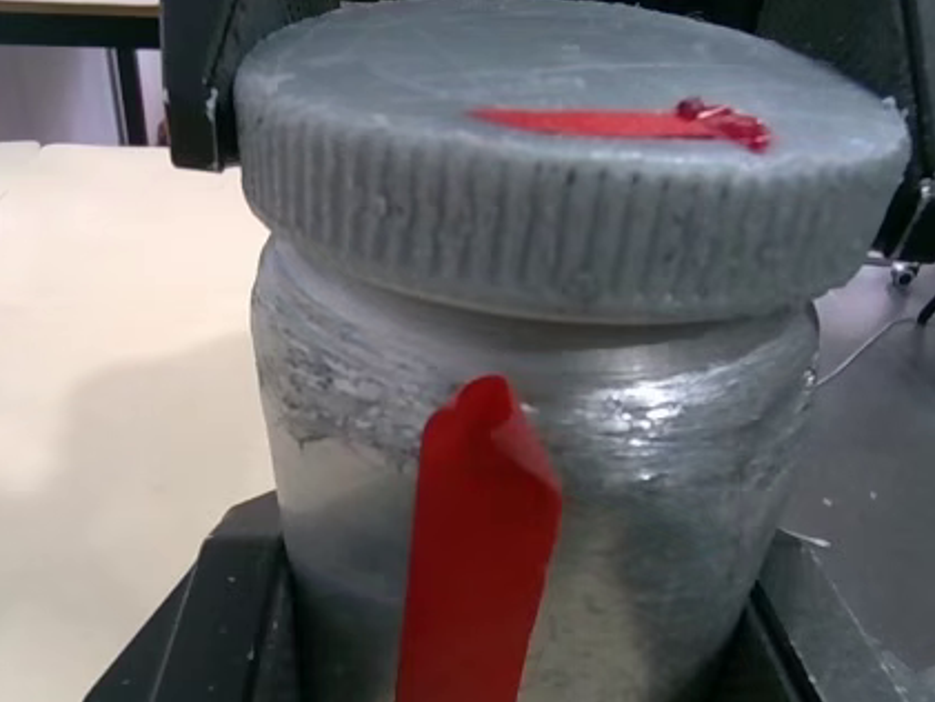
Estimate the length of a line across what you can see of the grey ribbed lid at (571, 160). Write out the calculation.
Physical size ≈ 4.3 cm
Opposite edges: (241, 129), (891, 190)
Size in pixels = √((891 − 241)² + (190 − 129)²) = 653 px
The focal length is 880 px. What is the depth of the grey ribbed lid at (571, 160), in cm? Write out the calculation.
Distance from the camera = focal length × physical size / size in pixels = 880 × 4.3 / 653 = 5.8 cm
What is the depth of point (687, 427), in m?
0.059
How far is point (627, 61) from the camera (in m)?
0.066
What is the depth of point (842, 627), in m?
0.068
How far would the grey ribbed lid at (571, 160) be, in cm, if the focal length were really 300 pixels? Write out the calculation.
Distance from the camera = focal length × physical size / size in pixels = 300 × 4.3 / 653 = 2.0 cm
